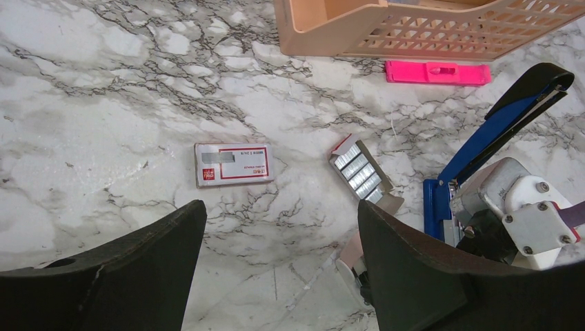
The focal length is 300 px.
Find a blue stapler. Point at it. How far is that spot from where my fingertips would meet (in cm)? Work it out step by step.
Where the fingertips would meet: at (280, 207), depth ~ 14.9 cm
Blue stapler: at (483, 134), depth ~ 29.0 cm
Ahead = object depth - fingertip depth = 29.0 - 14.9 = 14.1 cm
Right of the fingertips ~ 19.1 cm
Down from the fingertips ~ -5.2 cm
Distance = sqrt(ahead**2 + right**2 + down**2) = sqrt(14.1**2 + 19.1**2 + (-5.2)**2) = 24.3 cm
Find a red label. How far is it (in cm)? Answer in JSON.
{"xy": [208, 174], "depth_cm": 25.7}
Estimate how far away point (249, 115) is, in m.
0.292
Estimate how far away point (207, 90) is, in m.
0.282
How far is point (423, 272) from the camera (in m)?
0.076
